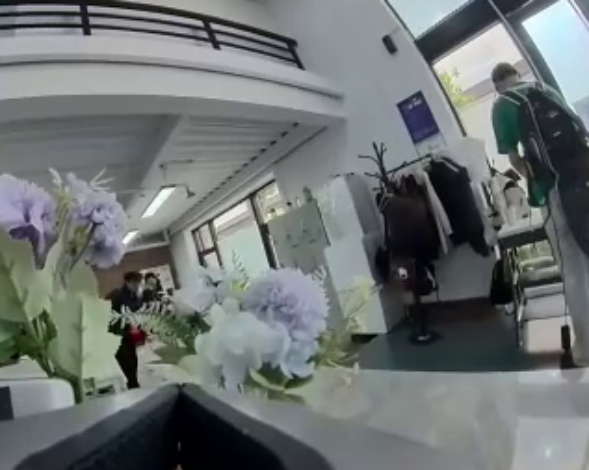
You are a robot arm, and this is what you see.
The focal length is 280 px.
Is the spot at pixel (418, 303) or the spot at pixel (357, 261) the nearer one? Reply in plain English. the spot at pixel (418, 303)
Report the point-to-point distance between the spot at pixel (346, 205) and the spot at pixel (290, 249). In feet, please. Reply in plain English. About 3.3 feet apart.
Report the depth value at the spot at pixel (346, 205). In feet, please. Reply in plain English. The camera is 10.3 feet from the spot at pixel (346, 205).
Which has more distance from the camera: the spot at pixel (210, 32) or the spot at pixel (290, 249)? Reply in plain English. The spot at pixel (290, 249) is more distant.
From where the camera stands, is the spot at pixel (84, 158) or the spot at pixel (130, 171) closer? Reply in plain English. It looks like the spot at pixel (84, 158) is nearer.
